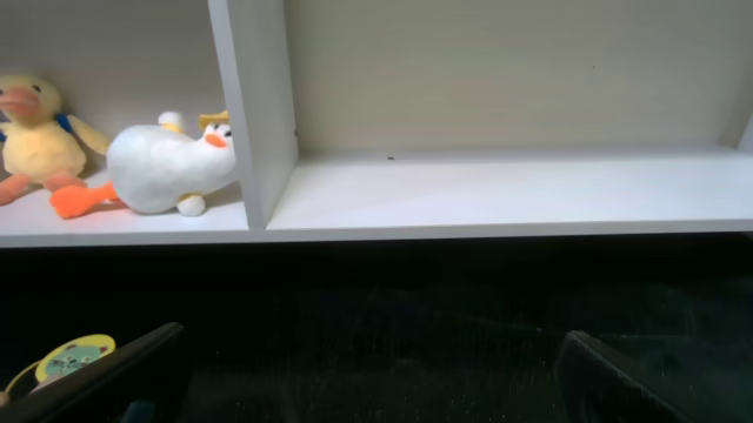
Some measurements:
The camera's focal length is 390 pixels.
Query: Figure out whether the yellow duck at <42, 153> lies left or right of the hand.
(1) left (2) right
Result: 1
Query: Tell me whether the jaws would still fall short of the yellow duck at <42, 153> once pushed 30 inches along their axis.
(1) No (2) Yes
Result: 1
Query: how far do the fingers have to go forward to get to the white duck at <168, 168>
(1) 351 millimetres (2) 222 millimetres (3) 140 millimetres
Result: 2
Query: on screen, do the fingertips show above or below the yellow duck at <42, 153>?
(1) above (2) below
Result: 2
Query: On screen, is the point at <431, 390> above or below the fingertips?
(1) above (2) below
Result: 2
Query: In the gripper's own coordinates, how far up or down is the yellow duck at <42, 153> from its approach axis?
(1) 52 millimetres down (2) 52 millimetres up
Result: 1
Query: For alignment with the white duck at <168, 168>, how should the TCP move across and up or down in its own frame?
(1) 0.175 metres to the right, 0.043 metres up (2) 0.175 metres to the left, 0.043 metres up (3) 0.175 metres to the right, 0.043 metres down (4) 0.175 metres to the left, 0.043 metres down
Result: 4
